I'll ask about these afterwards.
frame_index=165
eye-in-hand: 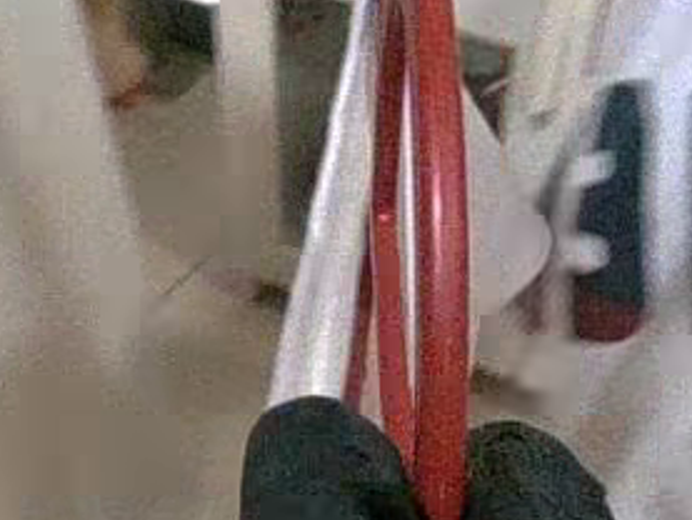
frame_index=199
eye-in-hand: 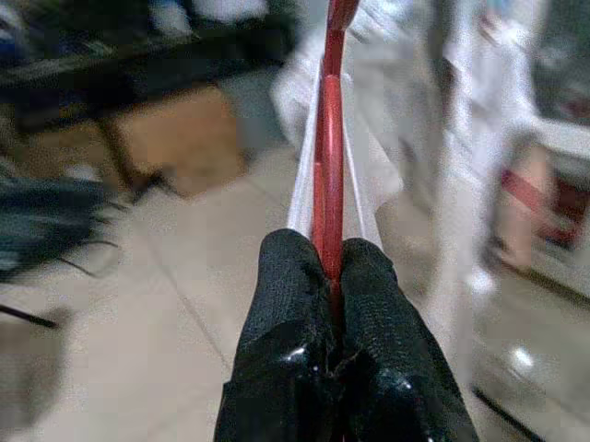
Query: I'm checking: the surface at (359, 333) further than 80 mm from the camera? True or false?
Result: false
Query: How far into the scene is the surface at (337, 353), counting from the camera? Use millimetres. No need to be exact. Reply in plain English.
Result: 62 mm, roughly.
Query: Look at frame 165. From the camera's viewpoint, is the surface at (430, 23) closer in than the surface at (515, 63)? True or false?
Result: true
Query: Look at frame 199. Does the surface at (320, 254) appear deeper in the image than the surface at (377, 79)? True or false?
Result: false
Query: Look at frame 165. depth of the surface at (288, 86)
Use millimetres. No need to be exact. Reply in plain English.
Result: That's 1032 mm.
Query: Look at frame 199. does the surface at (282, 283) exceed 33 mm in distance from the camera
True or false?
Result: true
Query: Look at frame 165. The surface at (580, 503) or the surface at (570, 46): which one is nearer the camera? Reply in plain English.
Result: The surface at (580, 503) is closer to the camera.
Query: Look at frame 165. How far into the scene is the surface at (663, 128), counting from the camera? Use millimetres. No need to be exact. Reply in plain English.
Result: Around 316 mm.
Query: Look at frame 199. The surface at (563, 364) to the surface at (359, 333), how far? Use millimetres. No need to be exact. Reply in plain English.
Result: Straight line: 1125 mm.
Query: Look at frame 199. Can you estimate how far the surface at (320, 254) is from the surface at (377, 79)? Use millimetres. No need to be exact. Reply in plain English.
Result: It comes to 534 mm.
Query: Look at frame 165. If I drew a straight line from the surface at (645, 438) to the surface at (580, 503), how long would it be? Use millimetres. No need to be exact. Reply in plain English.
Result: roughly 288 mm
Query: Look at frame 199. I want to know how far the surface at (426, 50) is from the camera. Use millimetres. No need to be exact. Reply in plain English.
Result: Around 618 mm.
